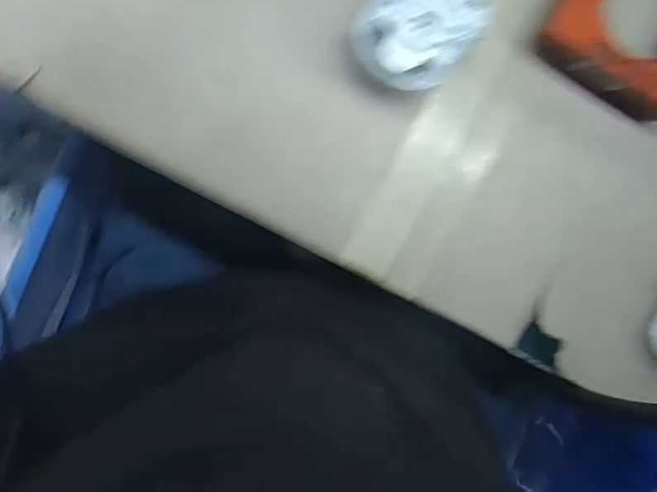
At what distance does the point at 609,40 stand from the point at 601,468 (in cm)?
65.8

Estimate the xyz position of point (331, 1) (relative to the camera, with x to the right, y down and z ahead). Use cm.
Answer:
(0.1, -14.3, 32.2)

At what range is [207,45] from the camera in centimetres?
31.9

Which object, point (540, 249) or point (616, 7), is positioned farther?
point (540, 249)

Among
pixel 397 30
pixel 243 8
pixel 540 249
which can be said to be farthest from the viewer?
pixel 540 249

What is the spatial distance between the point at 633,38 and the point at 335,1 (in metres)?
0.170

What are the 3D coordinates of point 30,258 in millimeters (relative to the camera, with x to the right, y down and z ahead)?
(-266, 11, 469)

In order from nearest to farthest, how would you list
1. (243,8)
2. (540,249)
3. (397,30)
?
(397,30)
(243,8)
(540,249)

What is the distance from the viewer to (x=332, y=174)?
337 millimetres

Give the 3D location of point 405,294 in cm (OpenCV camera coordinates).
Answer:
(4.8, 3.1, 34.9)

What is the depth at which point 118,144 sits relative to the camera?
31.5cm

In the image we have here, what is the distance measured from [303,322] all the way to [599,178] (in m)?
0.207

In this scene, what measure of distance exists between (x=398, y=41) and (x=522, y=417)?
774 millimetres

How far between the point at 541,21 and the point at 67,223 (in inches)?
15.95

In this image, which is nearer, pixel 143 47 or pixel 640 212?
pixel 143 47

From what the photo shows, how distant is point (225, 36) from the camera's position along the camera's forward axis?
320mm

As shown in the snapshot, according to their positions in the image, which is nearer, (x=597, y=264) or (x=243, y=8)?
(x=243, y=8)

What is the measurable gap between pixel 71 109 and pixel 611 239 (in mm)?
349

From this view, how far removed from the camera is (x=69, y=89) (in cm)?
30.2

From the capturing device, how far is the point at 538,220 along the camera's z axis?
36.0 cm

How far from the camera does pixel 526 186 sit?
35.4 centimetres

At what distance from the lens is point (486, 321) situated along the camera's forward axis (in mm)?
358

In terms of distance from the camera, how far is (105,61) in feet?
1.006
